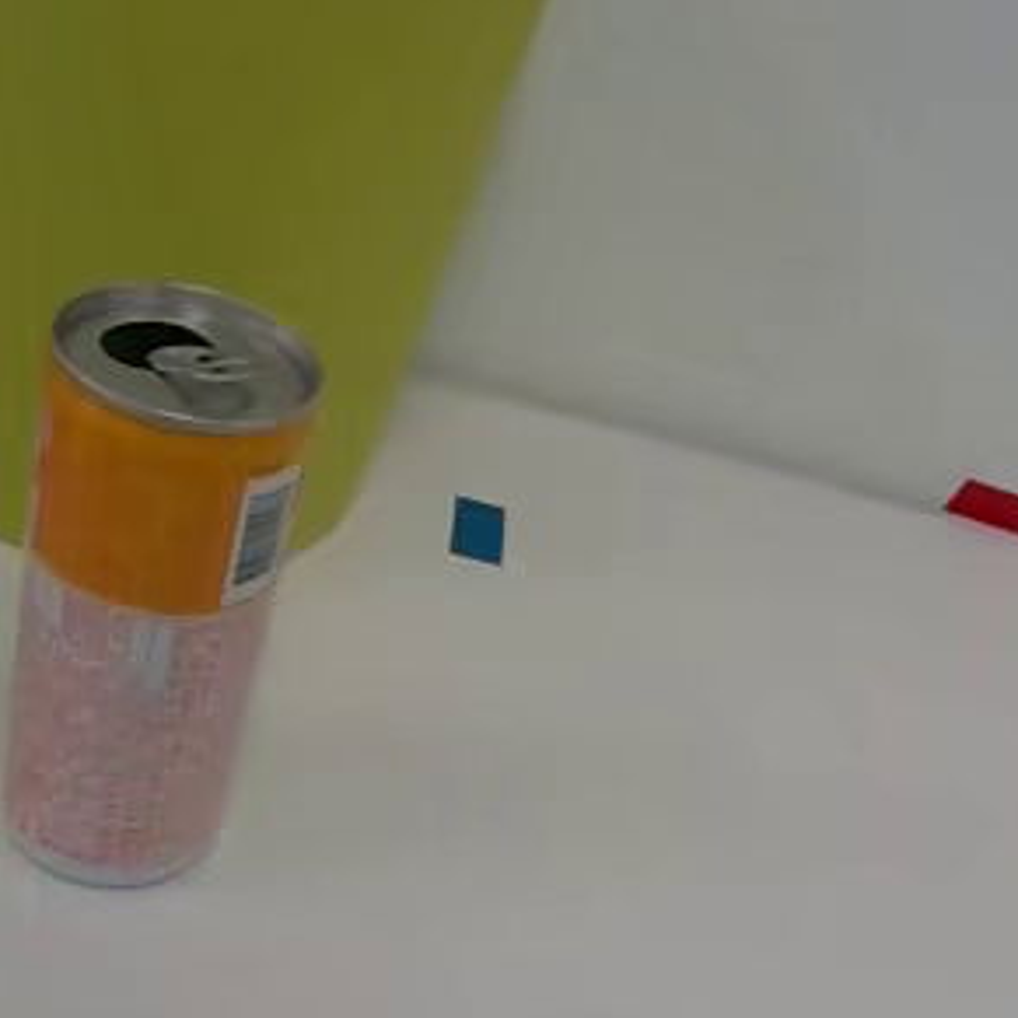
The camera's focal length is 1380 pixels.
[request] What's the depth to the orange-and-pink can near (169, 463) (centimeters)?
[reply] Approximately 25.1 centimeters
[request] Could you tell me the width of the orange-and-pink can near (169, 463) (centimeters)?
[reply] Approximately 4.8 centimeters
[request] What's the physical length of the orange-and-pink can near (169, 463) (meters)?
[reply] Approximately 0.138 meters
